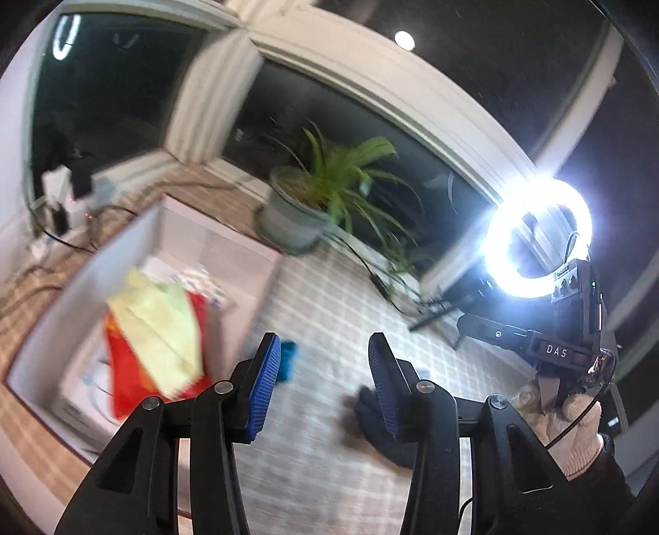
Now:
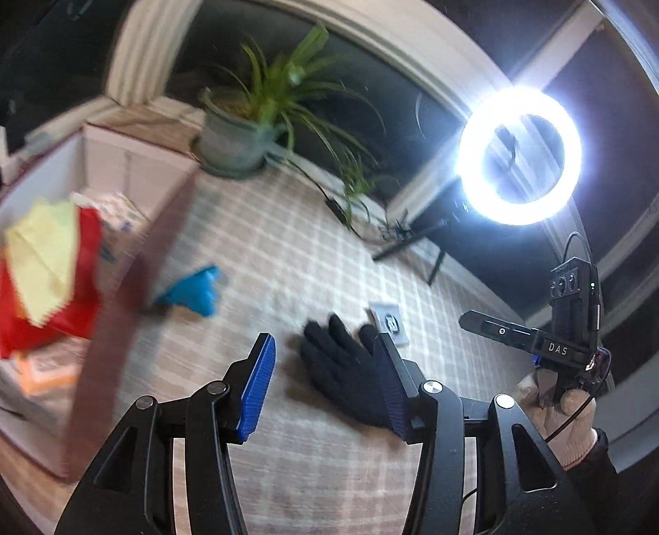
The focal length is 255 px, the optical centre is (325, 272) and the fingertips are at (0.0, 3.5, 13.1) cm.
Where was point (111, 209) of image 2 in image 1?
[198, 284]
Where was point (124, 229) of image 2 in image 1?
[213, 305]
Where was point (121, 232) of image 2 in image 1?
[211, 308]
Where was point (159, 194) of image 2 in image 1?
[246, 278]
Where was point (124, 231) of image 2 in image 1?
[213, 307]
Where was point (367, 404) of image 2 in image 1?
[403, 450]
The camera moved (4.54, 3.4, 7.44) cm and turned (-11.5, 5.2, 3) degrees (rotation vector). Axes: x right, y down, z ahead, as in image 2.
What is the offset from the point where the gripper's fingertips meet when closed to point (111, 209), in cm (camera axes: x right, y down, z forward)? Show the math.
Match in image 1: (198, 284)
Lens distortion: too large to triangulate
Depth by eye ≈ 19.2 cm
Right of the camera ≈ -22.7 cm
Down from the camera ≈ -6.7 cm
Offset = (right, down, depth) − fingertips = (-22.7, -6.7, 19.2) − (0.0, 3.5, 13.1) = (-22.7, -10.2, 6.1) cm
Between the fingers? no
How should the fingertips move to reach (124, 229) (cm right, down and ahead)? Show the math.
Match in image 1: (213, 305)
Lens distortion: too large to triangulate
Depth by eye ≈ 19.5 cm
Right of the camera ≈ -20.3 cm
Down from the camera ≈ -4.4 cm
Offset = (right, down, depth) − fingertips = (-20.3, -4.4, 19.5) − (0.0, 3.5, 13.1) = (-20.3, -7.9, 6.4) cm
Between the fingers? no
